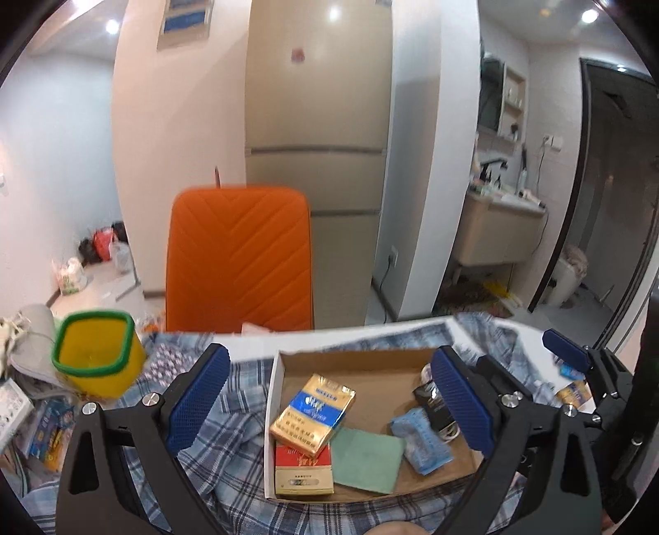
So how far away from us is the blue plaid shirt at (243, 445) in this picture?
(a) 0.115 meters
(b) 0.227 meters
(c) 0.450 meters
b
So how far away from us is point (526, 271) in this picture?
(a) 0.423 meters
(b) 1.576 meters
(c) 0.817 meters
b
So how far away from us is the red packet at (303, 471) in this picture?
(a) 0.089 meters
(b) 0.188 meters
b
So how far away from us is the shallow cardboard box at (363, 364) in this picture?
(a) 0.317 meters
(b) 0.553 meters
a
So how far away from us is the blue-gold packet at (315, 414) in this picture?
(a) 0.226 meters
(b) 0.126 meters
a
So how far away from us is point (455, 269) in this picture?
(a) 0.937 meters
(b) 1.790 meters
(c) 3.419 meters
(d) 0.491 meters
b
